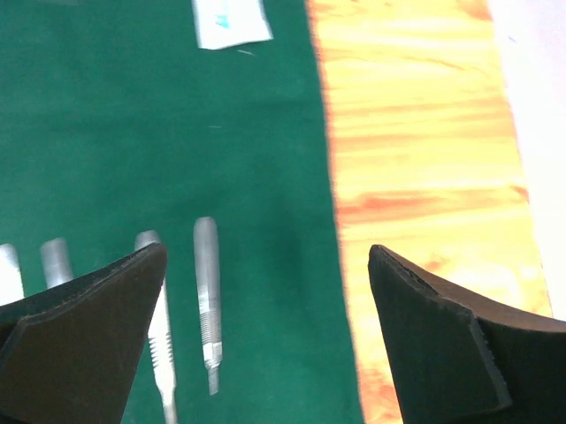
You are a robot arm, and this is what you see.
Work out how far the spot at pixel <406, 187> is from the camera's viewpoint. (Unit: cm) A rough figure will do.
It's about 28 cm away.

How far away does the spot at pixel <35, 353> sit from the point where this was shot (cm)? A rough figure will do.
The spot at pixel <35, 353> sits about 7 cm away.

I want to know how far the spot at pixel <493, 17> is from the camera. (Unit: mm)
About 316 mm.

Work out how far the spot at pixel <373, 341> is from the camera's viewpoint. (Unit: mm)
That's 254 mm.

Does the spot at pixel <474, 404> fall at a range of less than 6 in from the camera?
yes

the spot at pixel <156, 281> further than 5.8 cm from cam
yes

